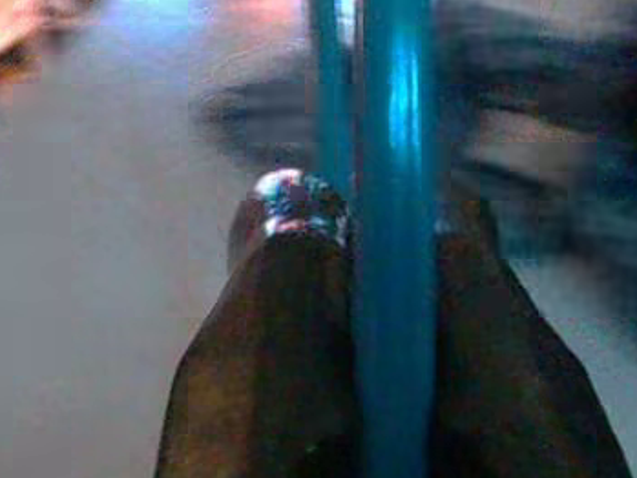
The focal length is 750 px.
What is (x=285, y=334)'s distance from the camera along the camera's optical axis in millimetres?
64

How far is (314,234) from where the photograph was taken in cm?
7.8

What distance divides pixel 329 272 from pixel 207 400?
0.018 metres

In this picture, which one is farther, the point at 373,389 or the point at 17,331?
the point at 17,331

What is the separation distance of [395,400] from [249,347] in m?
0.013

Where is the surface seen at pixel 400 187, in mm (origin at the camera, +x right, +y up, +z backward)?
(7, 4, -59)

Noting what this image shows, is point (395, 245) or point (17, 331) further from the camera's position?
point (17, 331)

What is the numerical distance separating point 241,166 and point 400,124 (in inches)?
10.93

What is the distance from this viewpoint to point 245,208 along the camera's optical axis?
9.8cm

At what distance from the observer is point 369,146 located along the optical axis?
0.060m

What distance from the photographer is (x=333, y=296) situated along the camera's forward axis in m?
0.069

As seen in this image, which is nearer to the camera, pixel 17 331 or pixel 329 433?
pixel 329 433

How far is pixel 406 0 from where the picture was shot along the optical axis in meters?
0.060

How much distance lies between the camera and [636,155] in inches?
11.21

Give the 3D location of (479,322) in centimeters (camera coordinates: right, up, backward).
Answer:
(1.4, -0.7, -6.4)

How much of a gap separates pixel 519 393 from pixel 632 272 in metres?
0.219

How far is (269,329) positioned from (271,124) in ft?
1.016

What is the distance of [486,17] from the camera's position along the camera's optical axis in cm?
40.7

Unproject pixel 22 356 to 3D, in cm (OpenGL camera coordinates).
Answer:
(-8.9, -3.5, -22.6)

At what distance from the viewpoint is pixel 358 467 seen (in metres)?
0.061
